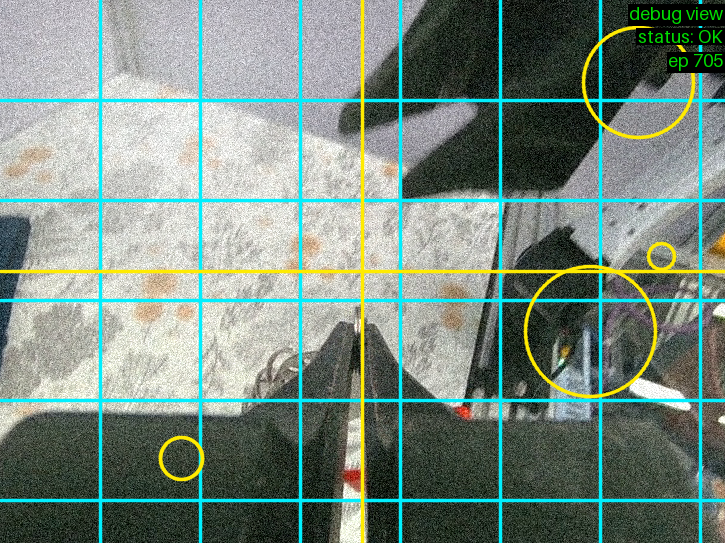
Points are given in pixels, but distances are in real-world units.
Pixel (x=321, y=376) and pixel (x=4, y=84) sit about 0.801 m from each other.
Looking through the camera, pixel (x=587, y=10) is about 0.174 m away.
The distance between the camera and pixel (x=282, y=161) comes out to 0.725 m.
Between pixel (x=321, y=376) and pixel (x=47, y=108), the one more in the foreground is pixel (x=321, y=376).
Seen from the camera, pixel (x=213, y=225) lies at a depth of 0.609 m.
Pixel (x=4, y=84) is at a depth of 0.656 m.
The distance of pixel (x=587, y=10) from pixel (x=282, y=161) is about 0.594 m.
